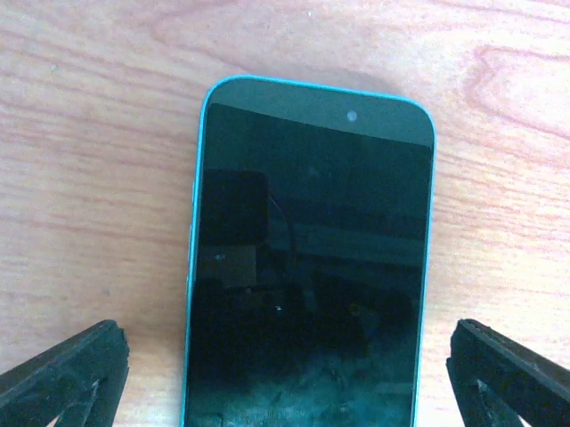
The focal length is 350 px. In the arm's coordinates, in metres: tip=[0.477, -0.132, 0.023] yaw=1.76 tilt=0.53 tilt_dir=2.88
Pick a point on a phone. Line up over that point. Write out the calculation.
Phone: pixel (307, 258)
Where the gripper would land: (281, 335)
Offset right in the image ≈ 0.008 m
Offset up in the image ≈ 0.022 m
Image right, in the arm's axes = (cos(yaw), sin(yaw)) = (cos(1.76), sin(1.76)) = (-0.188, 0.982)
Image up, in the arm's axes = (-sin(yaw), cos(yaw)) = (-0.982, -0.188)
Move = offset right · image right + offset up · image up = 0.008 · (-0.188, 0.982) + 0.022 · (-0.982, -0.188) = (-0.023, 0.004) m
Target = tip + move = (0.477, -0.132) + (-0.023, 0.004) = (0.454, -0.128) m
Length of the move = √((-0.023)² + 0.004²) = 0.023 m
Lined up already (within 0.02 m)? 0.023 ≥ 0.02, so no
